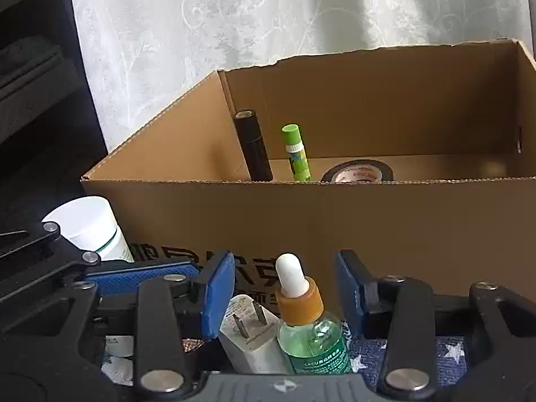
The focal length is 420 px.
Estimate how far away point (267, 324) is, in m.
0.208
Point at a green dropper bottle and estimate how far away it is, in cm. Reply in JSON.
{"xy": [309, 335], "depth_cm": 18.3}
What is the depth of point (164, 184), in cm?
23.4
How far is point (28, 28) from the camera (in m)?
2.090
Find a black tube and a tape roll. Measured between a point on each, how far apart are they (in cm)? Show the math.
Black tube: at (246, 121), depth ≈ 38.3 cm
Tape roll: at (362, 169), depth ≈ 37.8 cm
Gap in the image plane ≈ 11.3 cm
Depth gap = 38.3 - 37.8 = 0.5 cm
Distance = sqrt(gap in the image plane^2 + depth gap^2) = sqrt(11.3^2 + 0.5^2) = 11.3 cm
